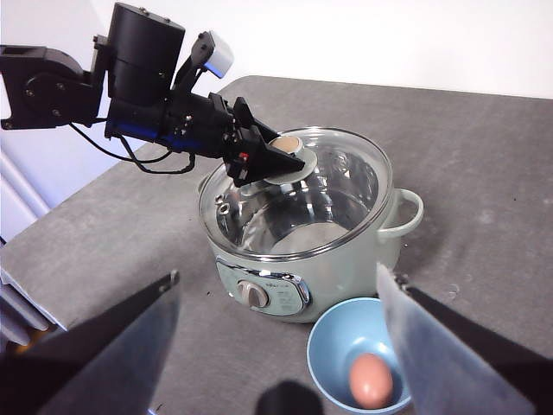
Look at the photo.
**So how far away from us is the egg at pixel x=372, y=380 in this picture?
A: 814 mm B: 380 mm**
B

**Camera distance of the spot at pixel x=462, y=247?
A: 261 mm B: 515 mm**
B

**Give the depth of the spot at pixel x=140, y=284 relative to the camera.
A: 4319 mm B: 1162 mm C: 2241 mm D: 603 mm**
D

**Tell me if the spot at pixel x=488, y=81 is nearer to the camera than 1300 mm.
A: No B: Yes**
B

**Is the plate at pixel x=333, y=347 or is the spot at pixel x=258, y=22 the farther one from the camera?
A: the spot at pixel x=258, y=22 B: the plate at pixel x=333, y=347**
A

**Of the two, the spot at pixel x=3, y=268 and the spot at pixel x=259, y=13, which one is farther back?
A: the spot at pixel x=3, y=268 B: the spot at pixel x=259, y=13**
B

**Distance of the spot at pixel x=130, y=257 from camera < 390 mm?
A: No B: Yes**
A

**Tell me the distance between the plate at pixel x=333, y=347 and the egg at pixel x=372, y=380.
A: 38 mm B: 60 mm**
B

